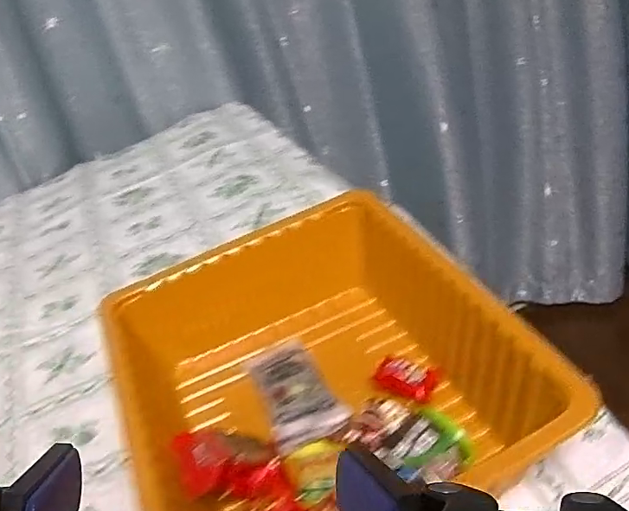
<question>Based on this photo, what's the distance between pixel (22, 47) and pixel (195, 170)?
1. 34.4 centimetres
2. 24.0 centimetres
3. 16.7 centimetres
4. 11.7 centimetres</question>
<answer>1.</answer>
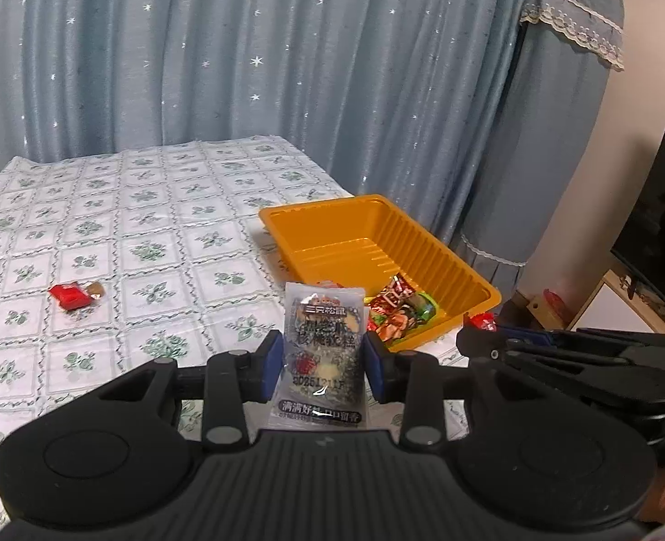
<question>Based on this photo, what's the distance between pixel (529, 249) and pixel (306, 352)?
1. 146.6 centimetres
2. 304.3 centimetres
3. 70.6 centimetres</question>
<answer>1.</answer>
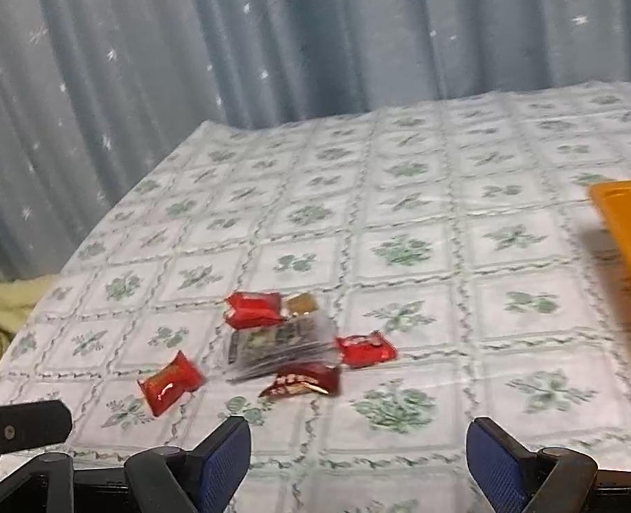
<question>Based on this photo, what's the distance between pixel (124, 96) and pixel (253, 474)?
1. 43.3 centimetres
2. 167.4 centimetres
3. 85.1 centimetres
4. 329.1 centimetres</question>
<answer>3.</answer>
